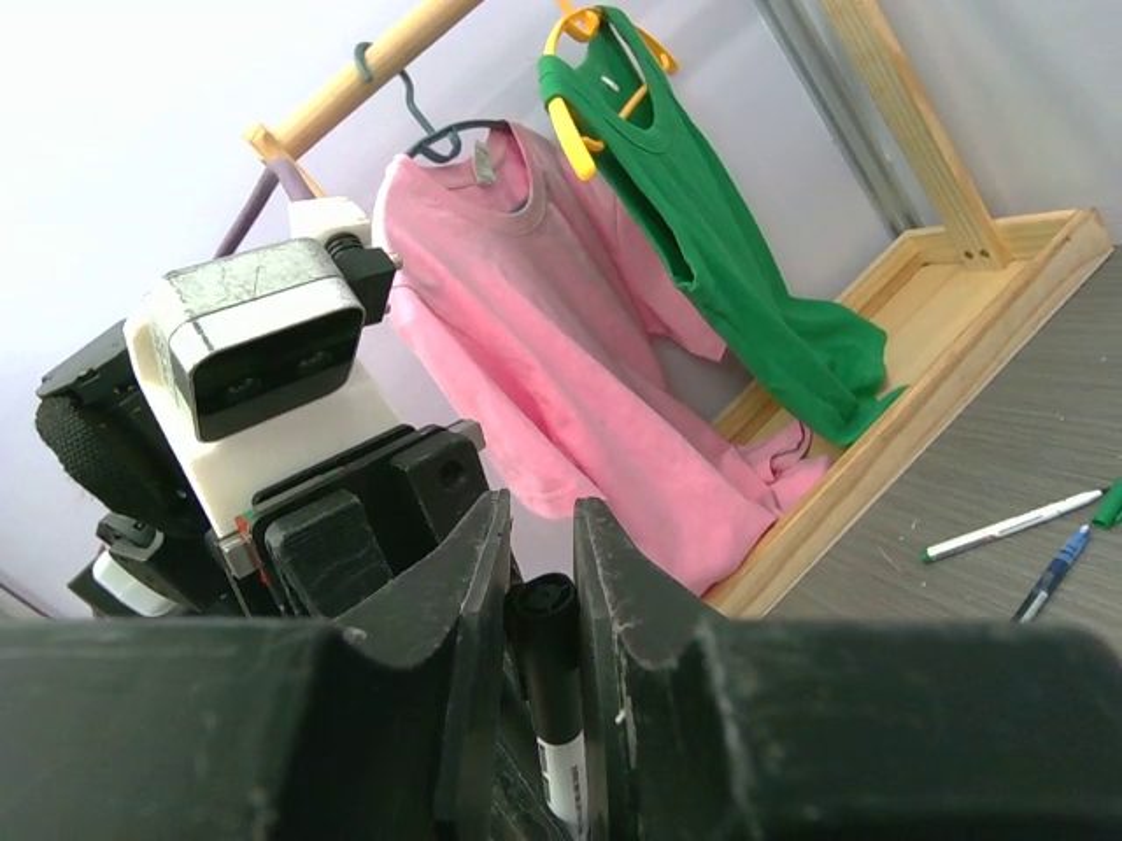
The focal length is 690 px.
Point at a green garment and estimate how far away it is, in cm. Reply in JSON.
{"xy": [672, 209], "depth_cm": 53.5}
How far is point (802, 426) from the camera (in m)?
0.765
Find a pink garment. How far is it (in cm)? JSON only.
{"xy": [532, 298], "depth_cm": 55.2}
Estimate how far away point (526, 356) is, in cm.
51.1
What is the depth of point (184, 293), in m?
0.143
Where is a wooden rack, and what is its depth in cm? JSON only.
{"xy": [959, 289], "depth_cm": 76.9}
